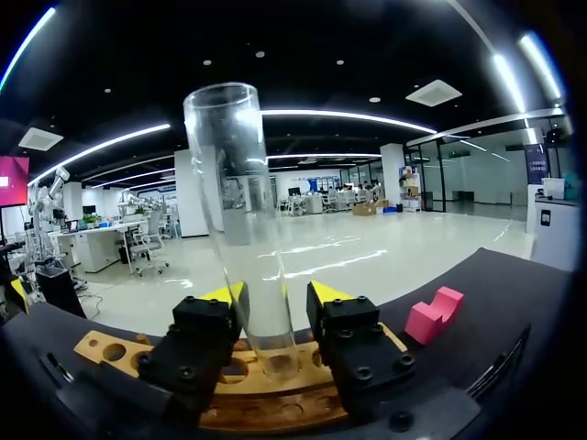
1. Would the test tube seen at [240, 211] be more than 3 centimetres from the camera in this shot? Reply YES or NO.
YES
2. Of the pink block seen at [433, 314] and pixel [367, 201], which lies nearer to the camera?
the pink block seen at [433, 314]
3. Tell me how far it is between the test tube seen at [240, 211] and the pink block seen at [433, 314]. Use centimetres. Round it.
23 centimetres
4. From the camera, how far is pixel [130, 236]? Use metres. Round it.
2.46 metres
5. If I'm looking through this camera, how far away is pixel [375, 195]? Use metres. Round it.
5.50 metres
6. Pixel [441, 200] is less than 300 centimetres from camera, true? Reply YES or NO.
NO
